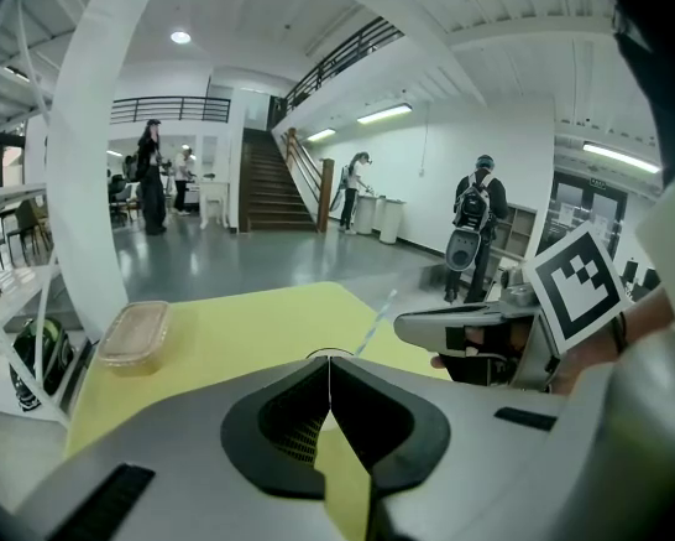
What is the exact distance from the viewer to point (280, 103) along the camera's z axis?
4902 mm

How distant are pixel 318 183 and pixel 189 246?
243.2 centimetres

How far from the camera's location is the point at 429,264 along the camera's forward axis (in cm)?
241.0

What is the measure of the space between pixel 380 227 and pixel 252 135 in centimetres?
489.2

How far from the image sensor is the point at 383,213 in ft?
10.447

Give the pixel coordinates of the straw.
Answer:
(372,329)

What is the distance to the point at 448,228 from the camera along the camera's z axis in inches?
106.82

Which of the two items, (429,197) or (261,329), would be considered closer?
(261,329)

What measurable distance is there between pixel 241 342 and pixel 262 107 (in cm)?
870.4

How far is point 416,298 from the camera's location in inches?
81.55

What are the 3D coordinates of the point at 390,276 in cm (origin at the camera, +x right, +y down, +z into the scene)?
(54.1, 6.5, 190.1)

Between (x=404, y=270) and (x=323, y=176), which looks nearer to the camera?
(x=404, y=270)

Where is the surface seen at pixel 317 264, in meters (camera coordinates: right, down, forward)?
(-0.207, -0.062, 1.889)

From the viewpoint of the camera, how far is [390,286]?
1.945 meters

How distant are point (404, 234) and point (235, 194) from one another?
292.8cm

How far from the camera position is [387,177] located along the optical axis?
3.432 meters

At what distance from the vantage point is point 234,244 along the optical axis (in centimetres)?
208.2

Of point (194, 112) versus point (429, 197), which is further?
point (194, 112)
